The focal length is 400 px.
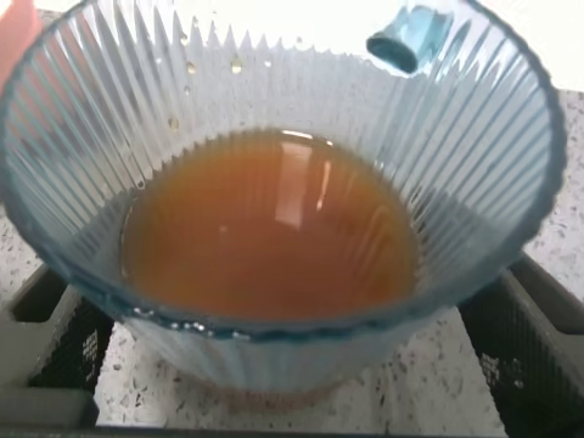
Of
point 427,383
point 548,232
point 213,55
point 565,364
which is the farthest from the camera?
point 548,232

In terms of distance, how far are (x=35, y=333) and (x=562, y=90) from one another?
0.909 ft

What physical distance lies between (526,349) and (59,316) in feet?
0.306

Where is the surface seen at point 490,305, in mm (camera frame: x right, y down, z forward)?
(46, 20, 95)

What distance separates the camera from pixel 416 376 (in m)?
0.142

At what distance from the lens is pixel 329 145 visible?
14.2 centimetres

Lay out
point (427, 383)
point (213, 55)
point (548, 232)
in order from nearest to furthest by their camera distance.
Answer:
point (213, 55) < point (427, 383) < point (548, 232)

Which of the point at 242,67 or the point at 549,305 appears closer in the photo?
the point at 549,305

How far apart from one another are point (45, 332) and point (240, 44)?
0.097 metres

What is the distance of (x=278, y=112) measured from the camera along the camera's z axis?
0.454 ft

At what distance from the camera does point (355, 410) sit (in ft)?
0.441

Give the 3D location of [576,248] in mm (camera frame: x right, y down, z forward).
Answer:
(119, 13, 177)

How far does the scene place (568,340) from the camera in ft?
0.257

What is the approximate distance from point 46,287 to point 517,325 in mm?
100

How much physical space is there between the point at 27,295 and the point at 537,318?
0.340ft

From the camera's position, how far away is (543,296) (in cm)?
8.8

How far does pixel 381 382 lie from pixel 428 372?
0.058ft

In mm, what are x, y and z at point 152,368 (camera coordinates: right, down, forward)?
(-50, 53, 136)

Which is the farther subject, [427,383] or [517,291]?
[427,383]

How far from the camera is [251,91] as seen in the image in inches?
5.21

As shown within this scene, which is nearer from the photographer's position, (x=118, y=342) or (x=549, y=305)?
(x=549, y=305)

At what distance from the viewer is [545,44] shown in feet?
0.733

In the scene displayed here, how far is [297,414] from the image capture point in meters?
0.132
